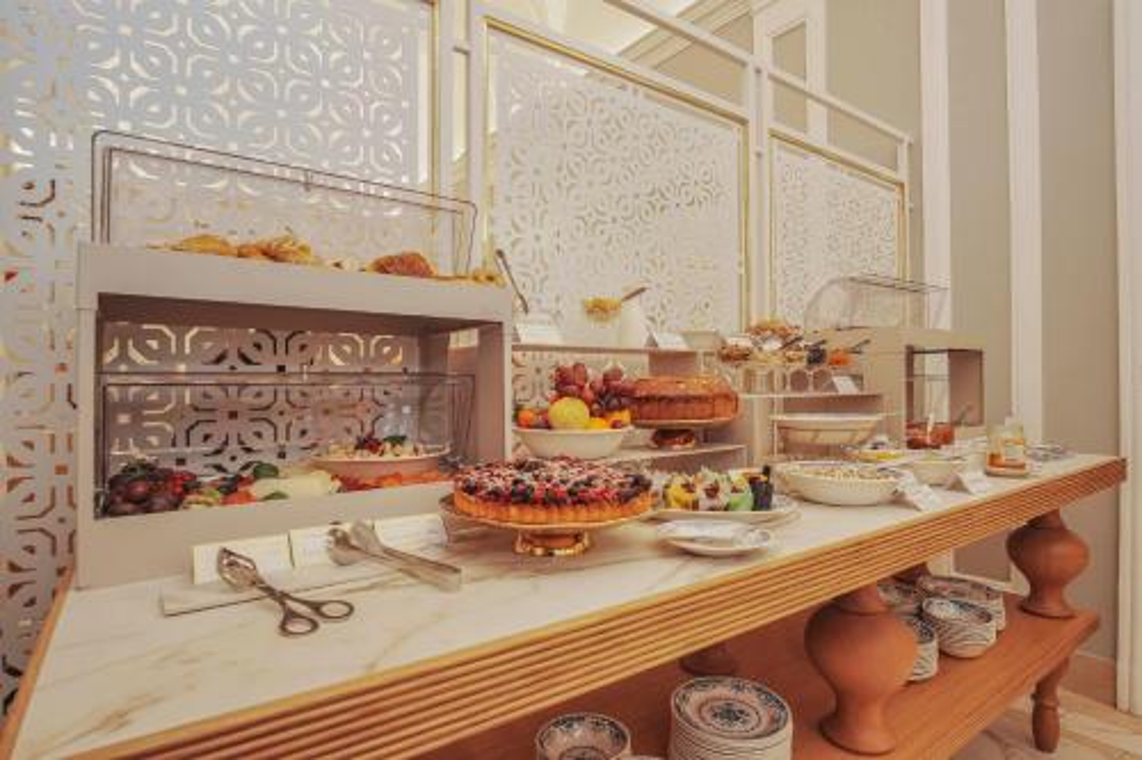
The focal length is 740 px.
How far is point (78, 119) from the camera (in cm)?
127.4
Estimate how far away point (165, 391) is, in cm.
132.3
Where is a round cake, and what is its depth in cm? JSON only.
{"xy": [551, 491], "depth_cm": 102.9}
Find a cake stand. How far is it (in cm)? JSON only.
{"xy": [544, 532], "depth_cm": 104.2}
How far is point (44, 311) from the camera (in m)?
1.25
